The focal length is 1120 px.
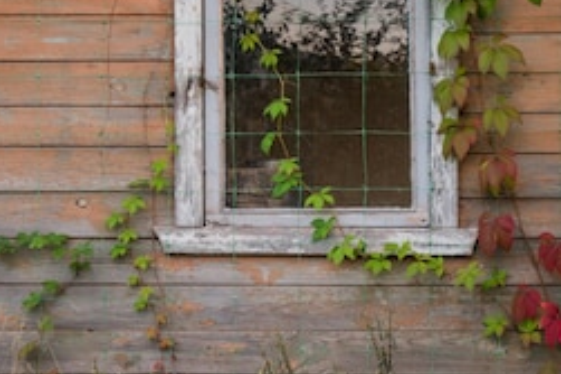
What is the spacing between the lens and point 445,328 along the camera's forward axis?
4547mm

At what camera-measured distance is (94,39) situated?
465 centimetres

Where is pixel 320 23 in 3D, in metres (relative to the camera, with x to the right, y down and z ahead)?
(0.17, -0.67, 4.66)

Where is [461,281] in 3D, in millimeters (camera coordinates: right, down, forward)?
(725, 376, 4473)

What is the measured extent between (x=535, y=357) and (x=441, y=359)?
1.25ft

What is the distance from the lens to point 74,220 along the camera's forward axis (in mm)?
4636

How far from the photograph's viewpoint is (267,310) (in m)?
4.58

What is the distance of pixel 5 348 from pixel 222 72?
4.71 ft

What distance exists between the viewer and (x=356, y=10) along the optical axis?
4.65 m

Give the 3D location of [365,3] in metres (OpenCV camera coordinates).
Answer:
(0.35, -0.76, 4.65)

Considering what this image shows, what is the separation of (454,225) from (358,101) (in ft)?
2.12

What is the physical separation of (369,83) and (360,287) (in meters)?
0.84

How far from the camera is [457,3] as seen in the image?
443cm

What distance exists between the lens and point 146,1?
15.2 feet

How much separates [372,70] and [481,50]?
461 mm

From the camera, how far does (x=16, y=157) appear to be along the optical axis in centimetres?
465

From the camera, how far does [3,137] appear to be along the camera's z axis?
4653 mm

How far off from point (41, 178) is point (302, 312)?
1206 mm
